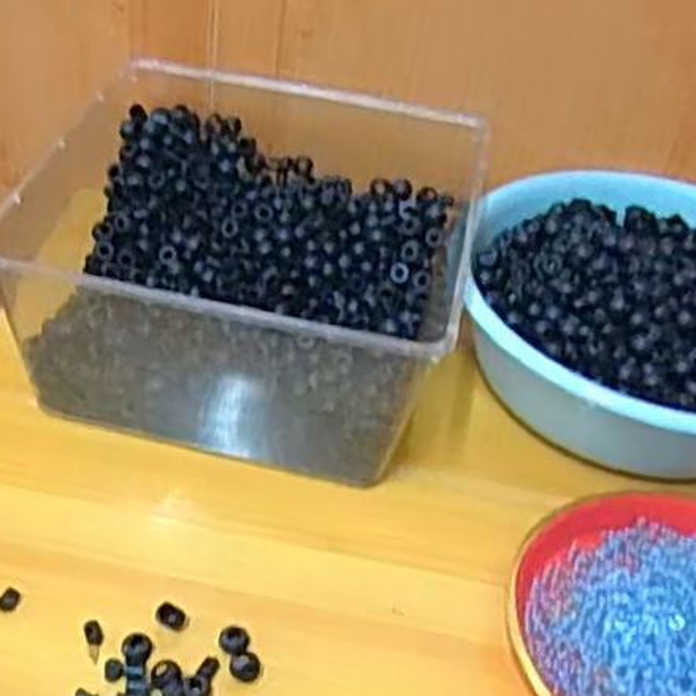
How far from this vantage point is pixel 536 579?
2.021 feet

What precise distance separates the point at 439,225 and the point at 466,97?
0.345 ft

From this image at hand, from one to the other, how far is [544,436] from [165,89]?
0.399 meters

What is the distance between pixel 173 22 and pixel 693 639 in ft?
1.873

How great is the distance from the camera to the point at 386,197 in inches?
30.95

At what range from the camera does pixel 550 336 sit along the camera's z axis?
27.58 inches

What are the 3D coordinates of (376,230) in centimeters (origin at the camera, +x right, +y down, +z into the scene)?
(1.8, -8.7, 78.1)

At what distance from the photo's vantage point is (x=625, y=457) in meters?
0.724

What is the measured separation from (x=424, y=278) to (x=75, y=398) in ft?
0.917

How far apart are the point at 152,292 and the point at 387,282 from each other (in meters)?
0.179

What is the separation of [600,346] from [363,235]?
19.8 cm

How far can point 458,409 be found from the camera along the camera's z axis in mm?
733

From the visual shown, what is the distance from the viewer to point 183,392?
2.134 feet

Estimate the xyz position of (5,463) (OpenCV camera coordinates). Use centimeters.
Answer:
(-23.7, 8.0, 64.7)

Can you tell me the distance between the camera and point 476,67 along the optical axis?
790mm

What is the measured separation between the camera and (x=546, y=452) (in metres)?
0.739

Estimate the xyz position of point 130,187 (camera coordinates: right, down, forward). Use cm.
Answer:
(-16.7, -11.9, 74.4)

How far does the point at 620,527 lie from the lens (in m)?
0.653
